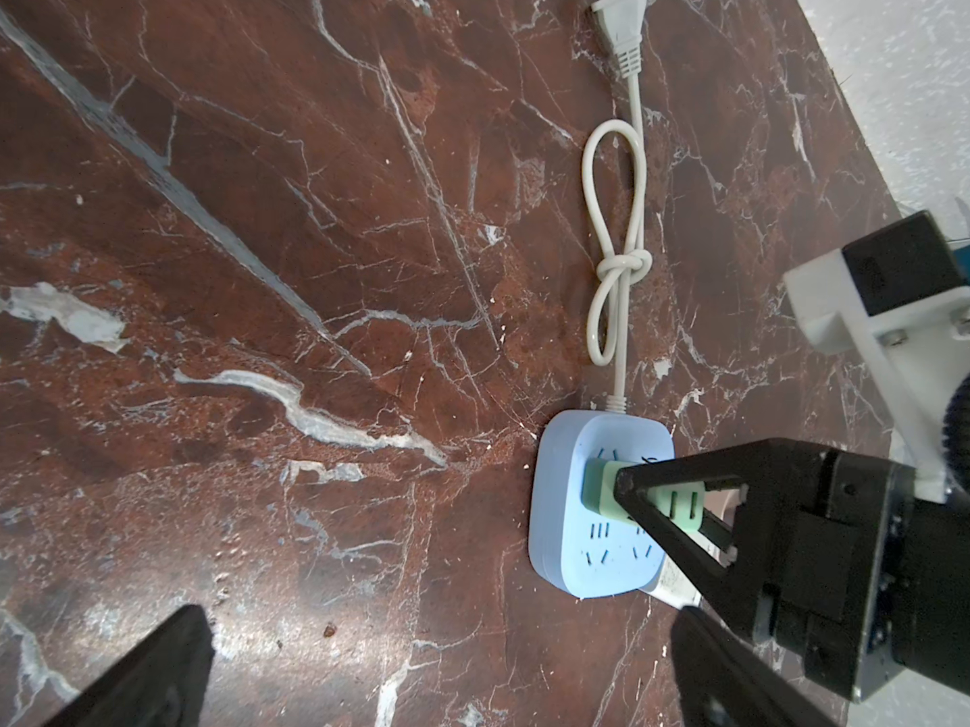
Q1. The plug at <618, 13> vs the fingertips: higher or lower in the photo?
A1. Higher.

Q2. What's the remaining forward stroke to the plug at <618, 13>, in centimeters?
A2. 27.6cm.

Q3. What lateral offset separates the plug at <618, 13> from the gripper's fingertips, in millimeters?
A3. Right: 109mm.

